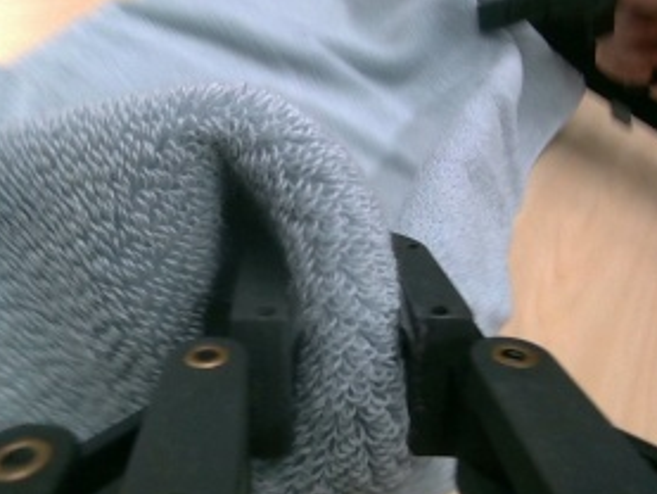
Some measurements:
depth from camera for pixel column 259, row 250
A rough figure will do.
97 mm
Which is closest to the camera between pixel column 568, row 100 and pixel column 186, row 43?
Pixel column 186, row 43
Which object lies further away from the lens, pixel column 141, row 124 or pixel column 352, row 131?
Pixel column 352, row 131
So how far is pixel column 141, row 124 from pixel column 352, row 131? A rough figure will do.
222 mm
